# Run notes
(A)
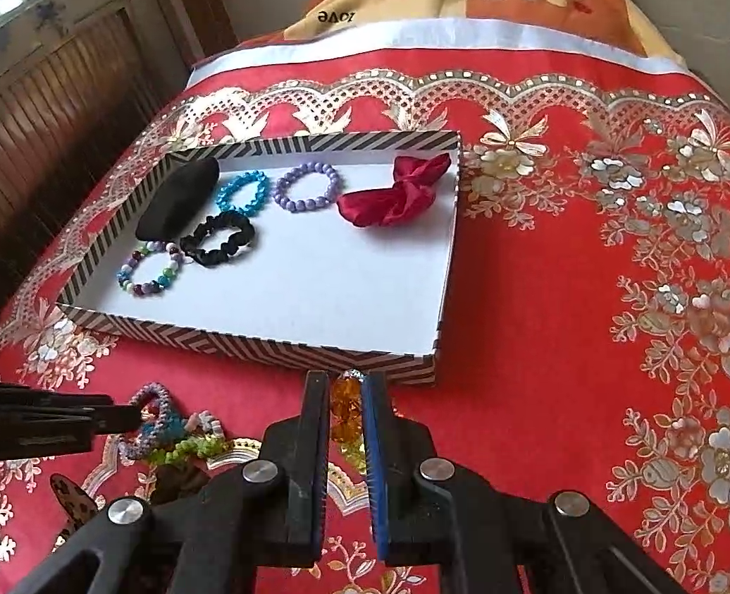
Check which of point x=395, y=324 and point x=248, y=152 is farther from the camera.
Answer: point x=248, y=152
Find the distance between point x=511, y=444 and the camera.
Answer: 8.8in
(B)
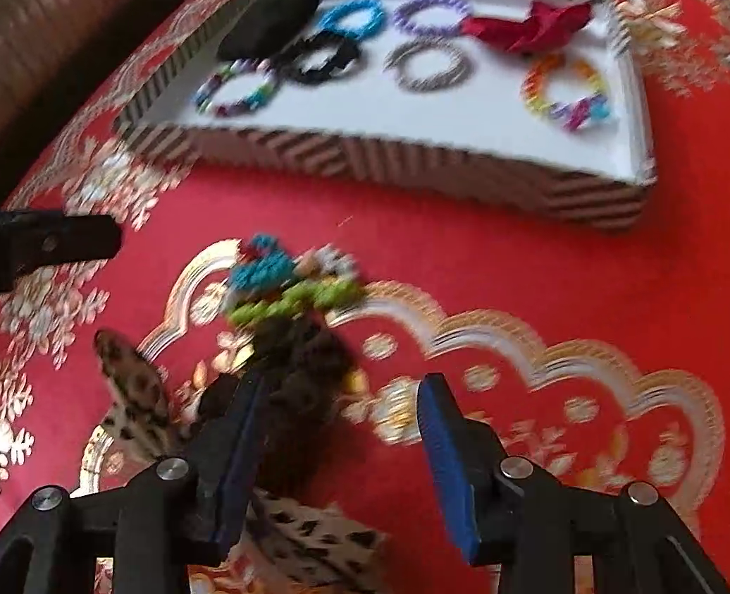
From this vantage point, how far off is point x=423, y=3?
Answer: 11.9in
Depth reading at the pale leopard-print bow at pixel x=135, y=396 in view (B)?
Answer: 6.0in
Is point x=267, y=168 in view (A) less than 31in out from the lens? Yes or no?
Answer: yes
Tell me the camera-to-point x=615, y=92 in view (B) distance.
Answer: 8.6in
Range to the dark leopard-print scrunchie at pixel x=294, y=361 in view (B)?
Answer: 6.7in
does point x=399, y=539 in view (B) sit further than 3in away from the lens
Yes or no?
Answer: yes
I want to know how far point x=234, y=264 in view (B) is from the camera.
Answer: 8.6in
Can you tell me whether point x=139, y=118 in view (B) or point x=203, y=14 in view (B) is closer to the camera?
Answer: point x=139, y=118 in view (B)
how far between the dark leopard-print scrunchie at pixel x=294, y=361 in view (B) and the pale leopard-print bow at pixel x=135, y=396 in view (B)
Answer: 2.6in
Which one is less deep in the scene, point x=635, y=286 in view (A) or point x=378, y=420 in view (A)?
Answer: point x=378, y=420 in view (A)
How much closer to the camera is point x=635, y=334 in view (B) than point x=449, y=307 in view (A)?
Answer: 5.0in
